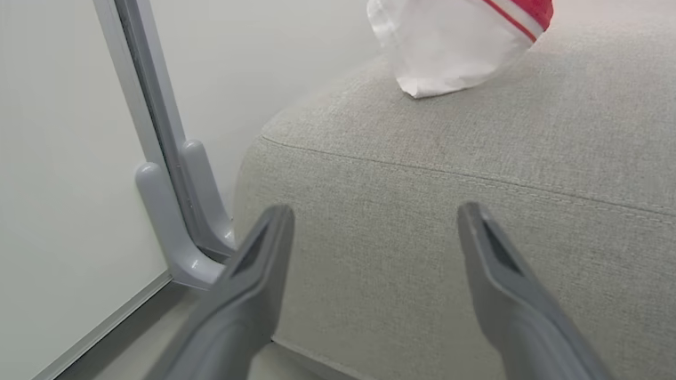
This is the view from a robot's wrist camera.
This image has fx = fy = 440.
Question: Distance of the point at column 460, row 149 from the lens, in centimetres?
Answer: about 30.6 cm

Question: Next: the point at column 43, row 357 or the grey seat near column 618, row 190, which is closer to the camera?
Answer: the grey seat near column 618, row 190

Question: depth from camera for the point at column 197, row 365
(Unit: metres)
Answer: about 0.068 m

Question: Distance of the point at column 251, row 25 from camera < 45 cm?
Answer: nope

